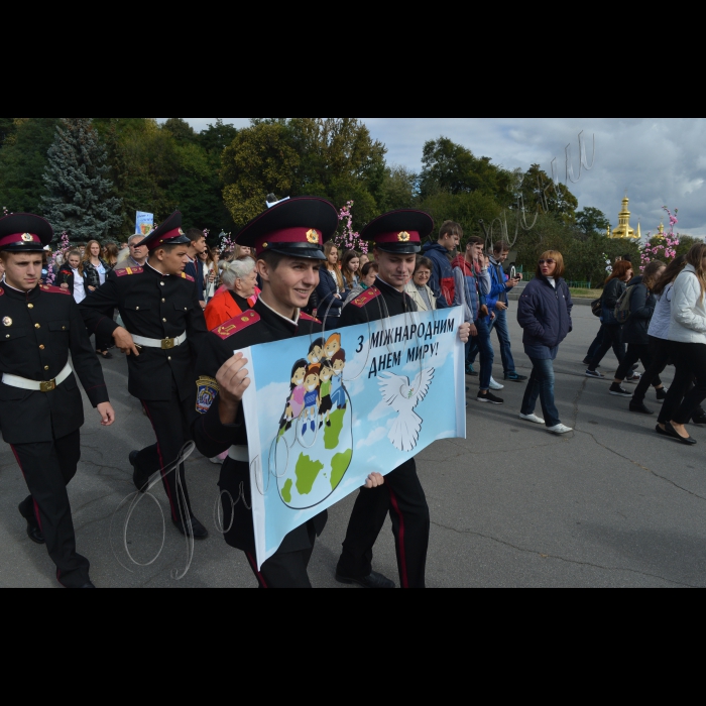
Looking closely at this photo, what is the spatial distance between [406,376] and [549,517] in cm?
216

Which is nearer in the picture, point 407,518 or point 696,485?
point 407,518

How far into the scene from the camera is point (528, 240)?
105ft

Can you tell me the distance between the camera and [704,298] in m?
5.49

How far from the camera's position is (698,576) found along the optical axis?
334 cm

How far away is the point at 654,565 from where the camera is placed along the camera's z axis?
346 centimetres

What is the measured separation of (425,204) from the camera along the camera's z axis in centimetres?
4750

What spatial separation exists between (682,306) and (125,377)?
25.2 feet

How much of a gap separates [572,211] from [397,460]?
43364 mm

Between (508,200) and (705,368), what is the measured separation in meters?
44.1

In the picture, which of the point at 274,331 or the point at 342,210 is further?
the point at 342,210

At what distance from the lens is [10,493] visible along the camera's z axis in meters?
4.51

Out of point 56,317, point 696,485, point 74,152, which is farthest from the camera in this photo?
point 74,152

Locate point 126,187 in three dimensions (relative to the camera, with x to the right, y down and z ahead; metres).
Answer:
(-16.03, -11.75, 38.81)

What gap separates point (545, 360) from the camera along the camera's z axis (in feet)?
19.2

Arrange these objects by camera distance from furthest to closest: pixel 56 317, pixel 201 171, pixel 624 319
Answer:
pixel 201 171
pixel 624 319
pixel 56 317

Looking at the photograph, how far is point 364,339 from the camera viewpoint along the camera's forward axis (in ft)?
7.66

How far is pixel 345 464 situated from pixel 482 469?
9.99 feet

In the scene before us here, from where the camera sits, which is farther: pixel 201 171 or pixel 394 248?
pixel 201 171

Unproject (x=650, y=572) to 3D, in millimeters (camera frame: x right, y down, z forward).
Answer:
(1832, 1353, 3381)

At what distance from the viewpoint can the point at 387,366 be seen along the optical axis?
2.53 m

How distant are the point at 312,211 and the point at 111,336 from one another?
87.6 inches

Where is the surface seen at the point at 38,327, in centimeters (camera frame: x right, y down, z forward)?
(-179, -15, 312)
